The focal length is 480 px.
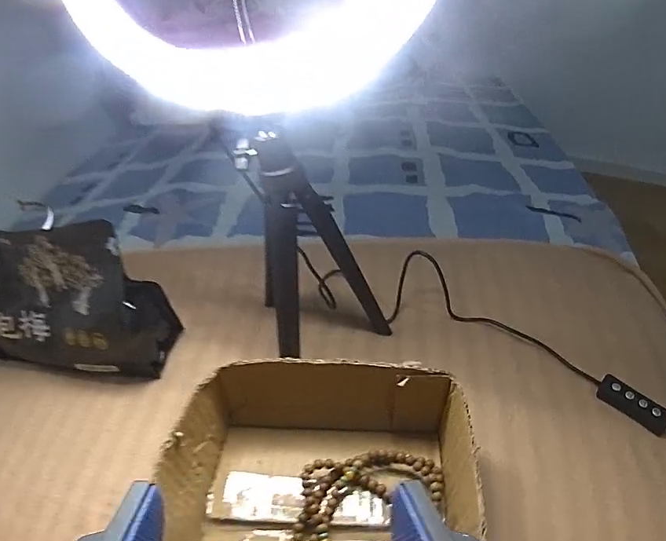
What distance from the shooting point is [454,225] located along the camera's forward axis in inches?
23.35

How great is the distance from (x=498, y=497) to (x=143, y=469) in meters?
0.254

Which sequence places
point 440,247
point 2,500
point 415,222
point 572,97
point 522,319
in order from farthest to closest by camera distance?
point 572,97 > point 415,222 > point 440,247 > point 522,319 > point 2,500

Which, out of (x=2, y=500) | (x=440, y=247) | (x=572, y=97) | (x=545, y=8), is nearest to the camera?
(x=2, y=500)

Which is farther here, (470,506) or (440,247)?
(440,247)

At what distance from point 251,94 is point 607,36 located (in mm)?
1509

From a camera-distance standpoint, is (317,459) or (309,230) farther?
(309,230)

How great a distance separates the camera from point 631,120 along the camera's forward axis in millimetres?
1395

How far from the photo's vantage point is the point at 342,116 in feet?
3.272

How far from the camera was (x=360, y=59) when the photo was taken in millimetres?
253

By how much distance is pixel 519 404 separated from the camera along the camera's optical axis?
346 millimetres

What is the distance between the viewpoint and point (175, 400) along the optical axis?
37.0 cm

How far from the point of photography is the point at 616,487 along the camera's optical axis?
0.905ft

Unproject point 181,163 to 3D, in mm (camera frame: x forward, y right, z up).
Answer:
(839, -268, 202)

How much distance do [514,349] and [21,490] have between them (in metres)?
0.429

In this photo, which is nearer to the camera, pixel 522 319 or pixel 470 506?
pixel 470 506

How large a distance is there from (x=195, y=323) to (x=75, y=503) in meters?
0.207

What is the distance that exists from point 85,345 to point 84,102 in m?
0.850

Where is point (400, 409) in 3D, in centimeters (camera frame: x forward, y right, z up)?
(31.5, 4.7, -9.2)

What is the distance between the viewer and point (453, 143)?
0.858 m

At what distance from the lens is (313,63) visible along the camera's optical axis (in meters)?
0.264

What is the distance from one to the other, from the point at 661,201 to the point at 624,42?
548 mm

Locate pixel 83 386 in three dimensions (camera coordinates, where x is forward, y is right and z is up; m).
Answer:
(0.386, -0.225, -0.099)
